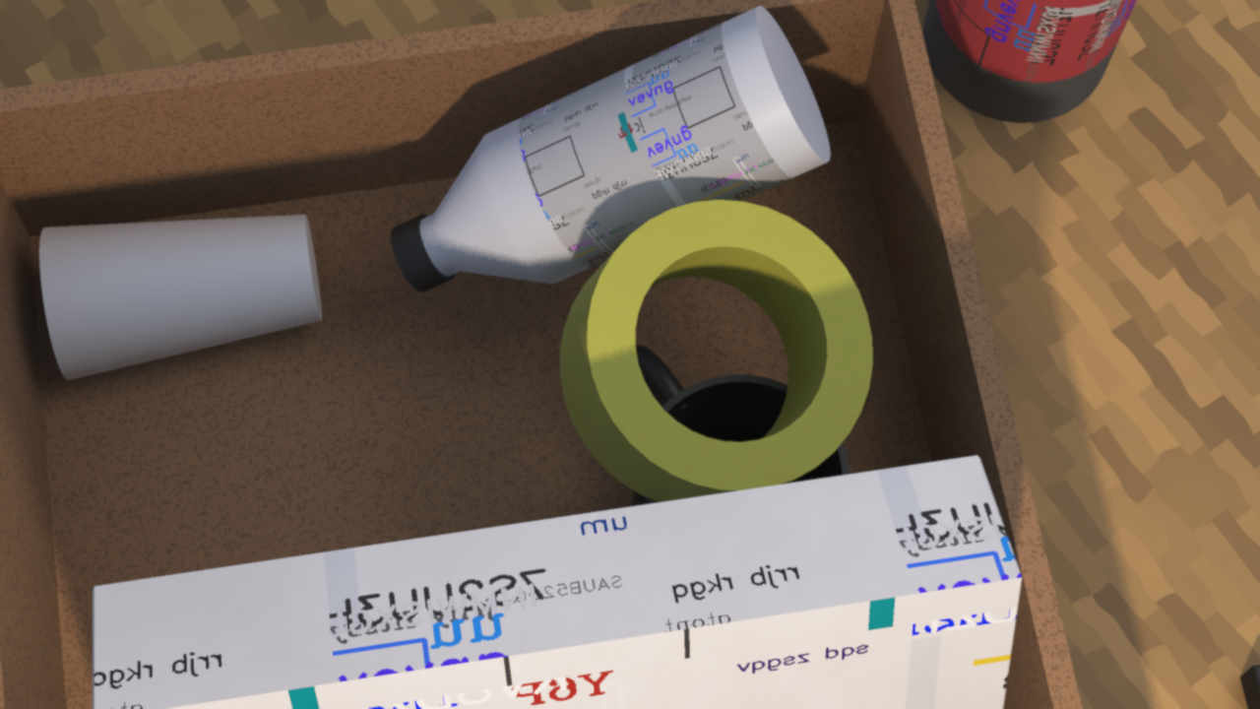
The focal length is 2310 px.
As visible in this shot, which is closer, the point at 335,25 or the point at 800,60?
the point at 800,60

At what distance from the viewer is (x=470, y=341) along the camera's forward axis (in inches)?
40.21

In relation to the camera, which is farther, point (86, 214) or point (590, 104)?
point (86, 214)

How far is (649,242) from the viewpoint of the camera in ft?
2.87

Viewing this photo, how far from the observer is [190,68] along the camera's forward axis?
36.88 inches

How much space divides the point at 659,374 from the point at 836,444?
98mm

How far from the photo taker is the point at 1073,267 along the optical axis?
1.04 meters

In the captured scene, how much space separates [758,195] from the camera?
105.0cm

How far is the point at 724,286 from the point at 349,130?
0.18m

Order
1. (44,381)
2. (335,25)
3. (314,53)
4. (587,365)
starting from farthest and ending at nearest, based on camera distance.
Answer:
(335,25)
(44,381)
(314,53)
(587,365)

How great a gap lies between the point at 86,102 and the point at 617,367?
0.822 feet

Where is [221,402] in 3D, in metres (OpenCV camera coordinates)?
(-0.179, 0.021, 1.009)

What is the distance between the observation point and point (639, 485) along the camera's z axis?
0.89 metres

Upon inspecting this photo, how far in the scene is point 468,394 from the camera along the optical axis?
101.2 centimetres

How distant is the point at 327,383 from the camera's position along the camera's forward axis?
101.3 cm

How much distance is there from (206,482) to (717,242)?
263mm

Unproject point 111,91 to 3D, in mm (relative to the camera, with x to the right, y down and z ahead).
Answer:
(-210, -106, 932)

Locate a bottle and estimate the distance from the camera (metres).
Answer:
(623, 159), 0.898 metres
